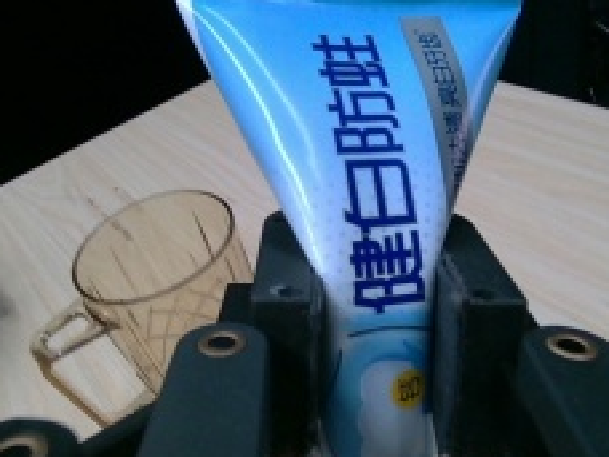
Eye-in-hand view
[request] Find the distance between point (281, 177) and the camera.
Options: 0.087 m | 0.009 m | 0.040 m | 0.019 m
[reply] 0.087 m
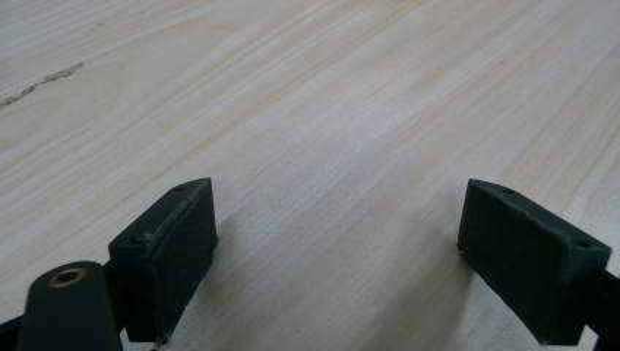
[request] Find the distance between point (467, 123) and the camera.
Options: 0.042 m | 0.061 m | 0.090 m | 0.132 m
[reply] 0.132 m
